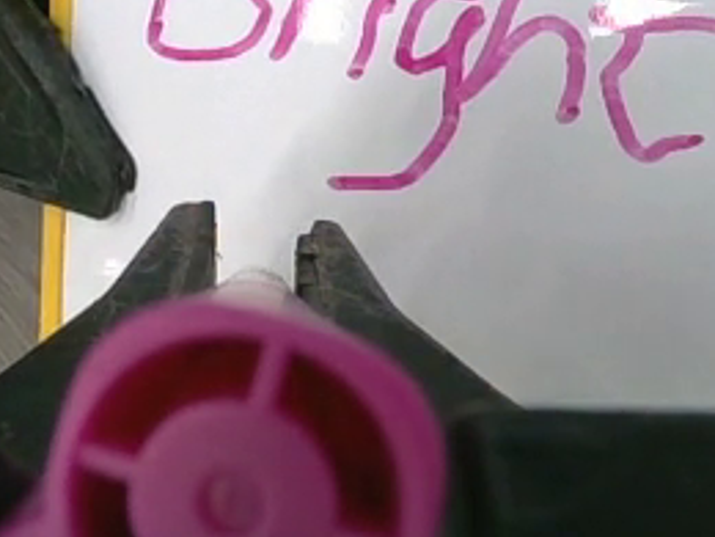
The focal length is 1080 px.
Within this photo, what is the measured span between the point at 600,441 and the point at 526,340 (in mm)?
145

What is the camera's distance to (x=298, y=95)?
186mm

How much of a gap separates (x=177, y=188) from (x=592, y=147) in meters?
0.08

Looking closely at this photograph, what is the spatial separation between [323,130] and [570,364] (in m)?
0.06

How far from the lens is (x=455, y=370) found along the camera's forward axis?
0.09 meters

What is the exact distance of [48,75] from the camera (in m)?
0.20

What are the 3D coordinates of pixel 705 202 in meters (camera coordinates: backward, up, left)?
(-0.159, 0.010, -0.050)

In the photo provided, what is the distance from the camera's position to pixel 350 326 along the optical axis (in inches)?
4.00

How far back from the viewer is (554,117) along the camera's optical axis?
16.5cm

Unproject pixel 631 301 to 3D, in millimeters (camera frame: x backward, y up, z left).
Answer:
(-169, -5, -41)

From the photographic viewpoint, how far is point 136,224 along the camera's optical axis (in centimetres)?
21.5

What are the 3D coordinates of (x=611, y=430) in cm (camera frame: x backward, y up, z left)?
(-3.6, -0.5, -0.8)

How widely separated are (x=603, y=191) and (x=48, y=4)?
0.12 m

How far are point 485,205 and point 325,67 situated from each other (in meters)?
0.04

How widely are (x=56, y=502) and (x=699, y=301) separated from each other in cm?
13.4

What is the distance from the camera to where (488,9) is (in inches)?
6.48

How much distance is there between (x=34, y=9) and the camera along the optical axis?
0.20 meters

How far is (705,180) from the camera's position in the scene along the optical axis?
15.8 cm
